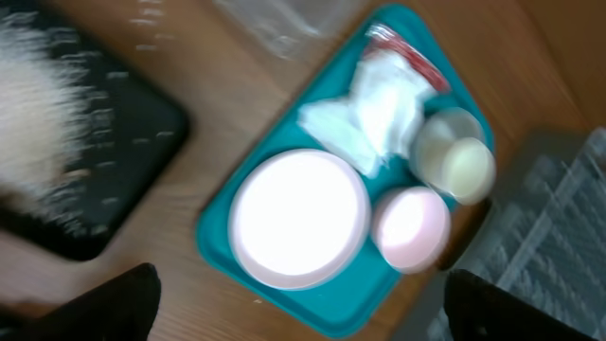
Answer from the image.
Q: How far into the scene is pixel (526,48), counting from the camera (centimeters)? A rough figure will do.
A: Depth: 51 centimeters.
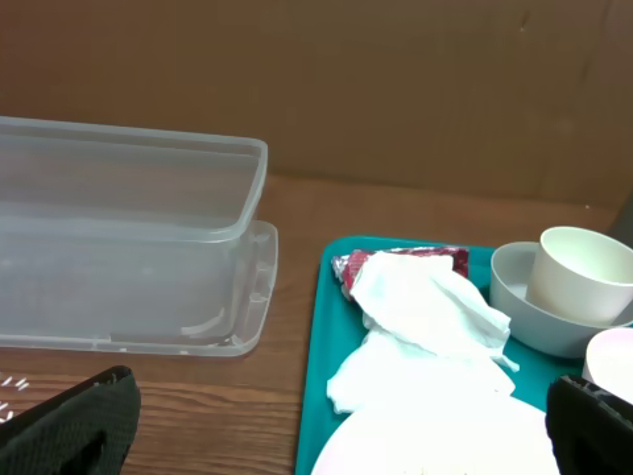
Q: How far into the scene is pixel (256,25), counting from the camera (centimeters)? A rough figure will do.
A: Depth: 51 centimeters.
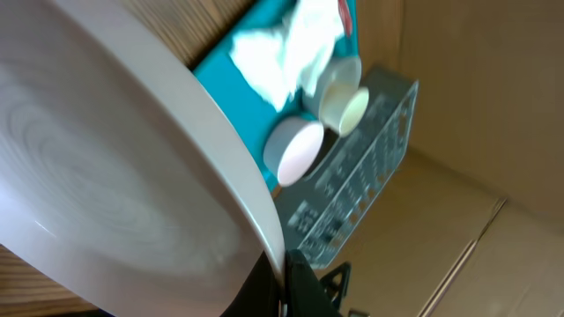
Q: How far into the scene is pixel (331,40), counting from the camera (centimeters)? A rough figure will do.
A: Depth: 38 centimeters.
